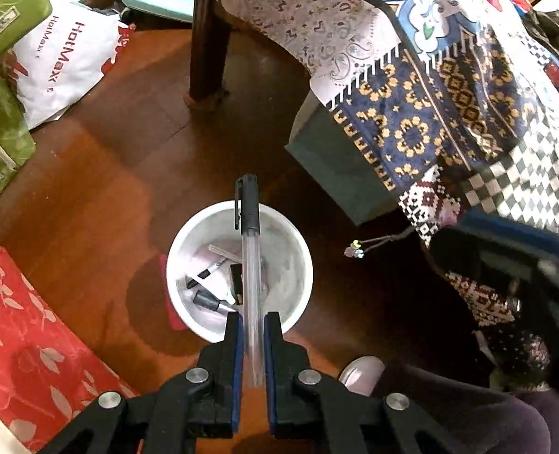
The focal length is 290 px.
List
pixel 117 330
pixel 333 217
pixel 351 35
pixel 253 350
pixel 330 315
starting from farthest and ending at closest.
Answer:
pixel 333 217 > pixel 330 315 > pixel 117 330 > pixel 351 35 > pixel 253 350

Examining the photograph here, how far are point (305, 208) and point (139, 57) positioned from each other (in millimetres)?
575

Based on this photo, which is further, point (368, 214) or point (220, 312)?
point (368, 214)

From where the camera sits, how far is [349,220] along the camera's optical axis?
0.626 m

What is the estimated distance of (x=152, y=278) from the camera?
0.485m

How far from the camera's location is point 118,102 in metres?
0.535

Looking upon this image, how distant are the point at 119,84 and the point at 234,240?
19.06 inches

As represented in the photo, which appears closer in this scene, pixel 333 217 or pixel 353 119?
pixel 353 119

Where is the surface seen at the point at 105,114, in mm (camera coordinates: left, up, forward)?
(384, 265, 520)

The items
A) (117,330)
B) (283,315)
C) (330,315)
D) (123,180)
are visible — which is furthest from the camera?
(330,315)

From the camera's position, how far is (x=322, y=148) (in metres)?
0.526

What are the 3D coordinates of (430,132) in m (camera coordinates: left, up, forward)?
(-0.155, 0.098, 0.252)

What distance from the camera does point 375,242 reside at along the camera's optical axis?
24.97 inches

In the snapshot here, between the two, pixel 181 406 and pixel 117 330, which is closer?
pixel 181 406

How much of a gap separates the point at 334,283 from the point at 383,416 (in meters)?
0.535

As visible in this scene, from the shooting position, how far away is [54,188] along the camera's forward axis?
17.90 inches

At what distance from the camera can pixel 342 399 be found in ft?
0.215

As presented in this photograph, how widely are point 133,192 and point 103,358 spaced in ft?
1.100

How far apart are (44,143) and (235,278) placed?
0.539 m

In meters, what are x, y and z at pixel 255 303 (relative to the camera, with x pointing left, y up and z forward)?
(0.011, -0.035, 0.125)

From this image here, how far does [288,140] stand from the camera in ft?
2.072

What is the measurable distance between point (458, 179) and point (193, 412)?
309mm

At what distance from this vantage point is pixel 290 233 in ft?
1.225
